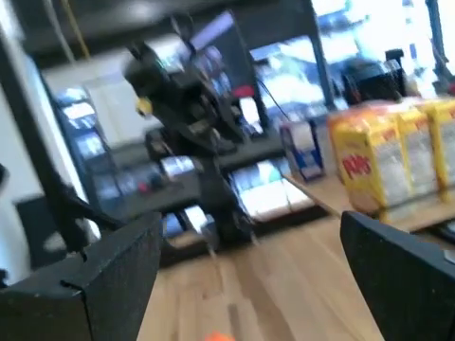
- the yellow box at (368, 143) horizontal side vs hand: right
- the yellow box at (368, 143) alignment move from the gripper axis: right by 15.3 centimetres / down by 3.9 centimetres
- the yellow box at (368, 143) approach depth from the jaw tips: 24.8 centimetres
